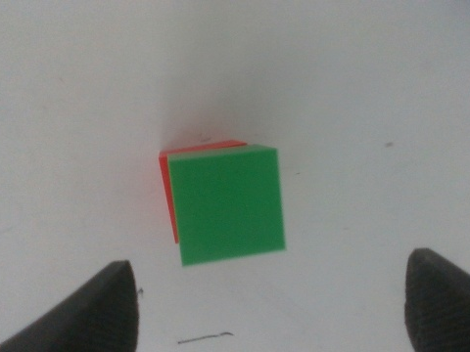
<question>To center the gripper on the green cube at pixel <228, 203>, go left or right?</question>
<answer>Left.</answer>
<question>Advance the TCP 20 cm along its approach direction: would it remain short of the green cube at pixel <228, 203>?</question>
<answer>No.</answer>
